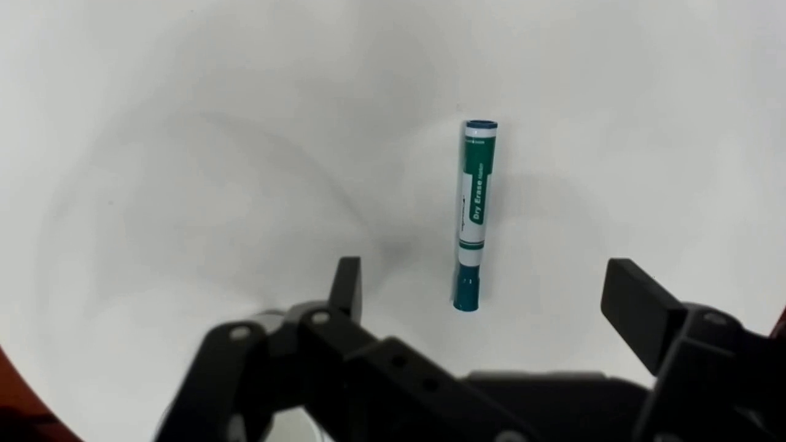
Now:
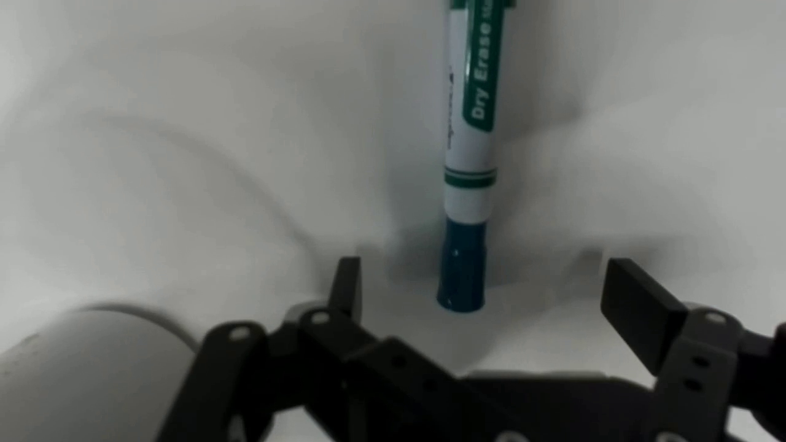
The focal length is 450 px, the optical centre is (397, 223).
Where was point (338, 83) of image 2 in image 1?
[405, 200]
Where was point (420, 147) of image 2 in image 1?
[442, 229]
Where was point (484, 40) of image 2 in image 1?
[479, 187]
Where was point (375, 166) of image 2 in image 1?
[420, 238]
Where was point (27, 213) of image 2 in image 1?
[242, 262]
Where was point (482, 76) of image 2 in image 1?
[478, 201]
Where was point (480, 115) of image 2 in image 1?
[477, 217]
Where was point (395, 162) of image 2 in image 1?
[430, 236]
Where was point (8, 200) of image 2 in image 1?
[234, 255]
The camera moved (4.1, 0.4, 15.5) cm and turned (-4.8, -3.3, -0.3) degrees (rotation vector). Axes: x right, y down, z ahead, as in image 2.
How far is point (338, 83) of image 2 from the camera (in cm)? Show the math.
Same point in image 1: (405, 200)
Lens distortion: small
Without the rotation = (405, 200) rotated by (4.8, 3.3, 0.3) degrees = (431, 162)
Disparity in x = 431 - 338 = 93 px
Pixels from centre = 431 - 397 = 34 px
Depth = (focal length · move right - pixels from centre · move ahead) / disparity = (450 · 4.1 - 34 · 15.5) / 93 = (1845 - 527) / 93 = 1318 / 93 = 14.2 cm
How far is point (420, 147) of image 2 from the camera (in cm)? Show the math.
Same point in image 1: (442, 229)
Lens distortion: small
Without the rotation = (442, 229) rotated by (4.8, 3.3, 0.3) degrees = (469, 191)
Disparity in x = 469 - 420 = 49 px
Pixels from centre = 469 - 397 = 72 px
Depth = (focal length · move right - pixels from centre · move ahead) / disparity = (450 · 4.1 - 72 · 15.5) / 49 = (1845 - 1116) / 49 = 729 / 49 = 14.9 cm
